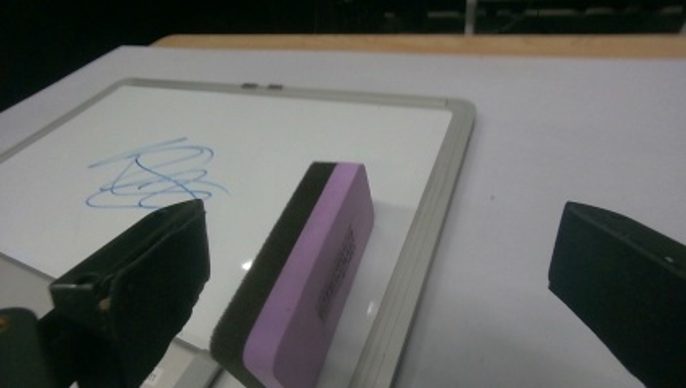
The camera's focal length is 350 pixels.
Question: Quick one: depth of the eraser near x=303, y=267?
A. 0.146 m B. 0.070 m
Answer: A

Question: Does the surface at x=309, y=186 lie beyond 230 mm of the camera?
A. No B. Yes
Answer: A

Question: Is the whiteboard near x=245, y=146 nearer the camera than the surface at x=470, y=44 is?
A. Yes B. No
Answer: A

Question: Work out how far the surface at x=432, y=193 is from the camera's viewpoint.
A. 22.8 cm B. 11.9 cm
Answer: A

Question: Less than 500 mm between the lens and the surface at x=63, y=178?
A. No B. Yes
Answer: B

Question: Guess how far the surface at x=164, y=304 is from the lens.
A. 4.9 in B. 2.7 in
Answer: B

